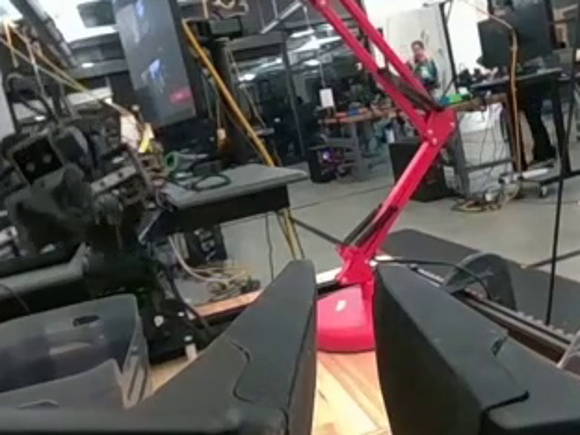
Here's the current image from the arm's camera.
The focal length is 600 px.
range to the spot at (342, 125):
225 in
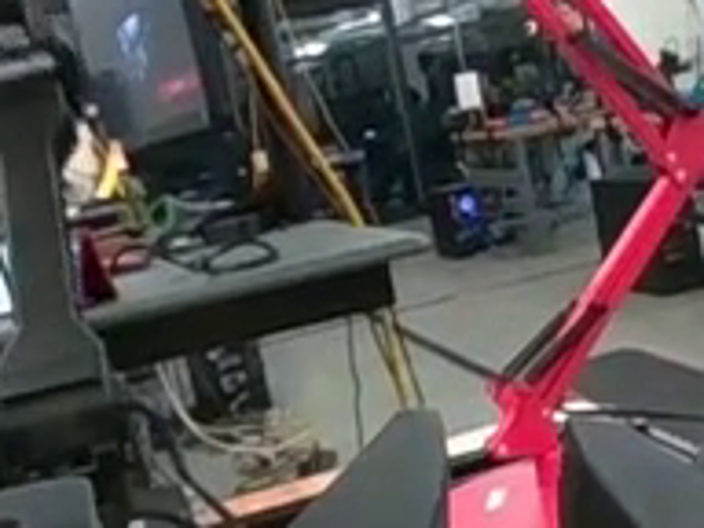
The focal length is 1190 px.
range to the spot at (441, 71):
225 in
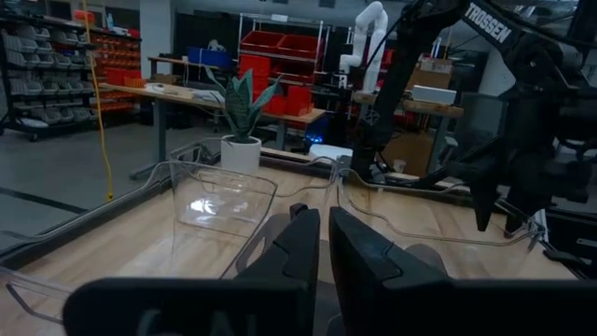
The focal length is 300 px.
range to the spot at (437, 257):
18 in
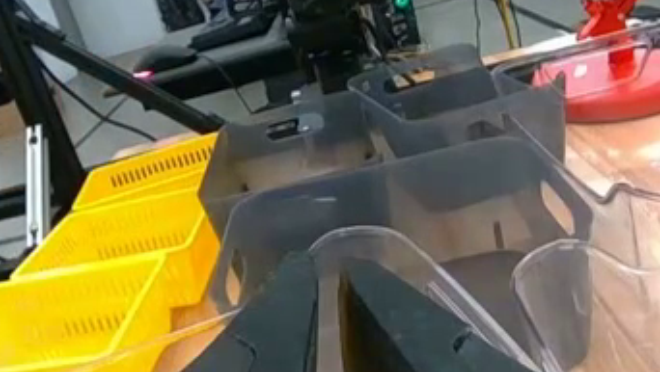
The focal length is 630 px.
range to the spot at (76, 79):
32 in
